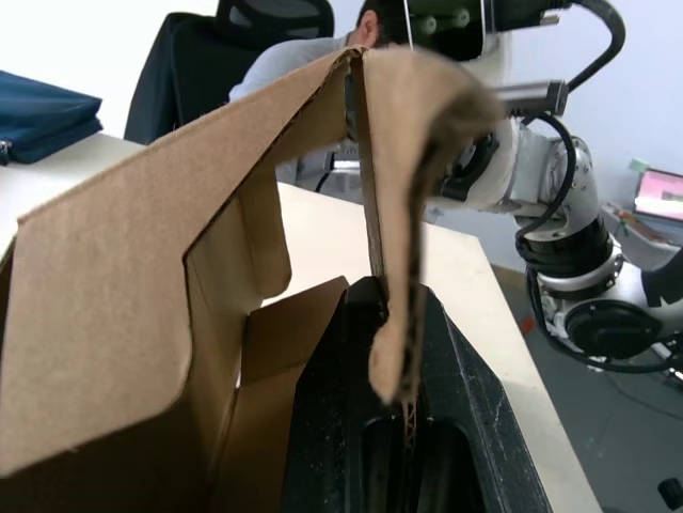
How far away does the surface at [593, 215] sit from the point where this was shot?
287 millimeters
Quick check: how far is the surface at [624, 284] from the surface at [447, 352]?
313 millimeters
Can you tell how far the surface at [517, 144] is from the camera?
231 millimeters
